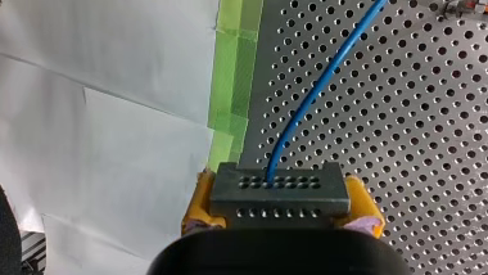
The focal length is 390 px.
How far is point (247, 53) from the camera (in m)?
0.448
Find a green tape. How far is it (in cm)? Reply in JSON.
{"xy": [229, 134], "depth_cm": 48.3}
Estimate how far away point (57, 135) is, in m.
0.566
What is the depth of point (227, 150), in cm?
49.0
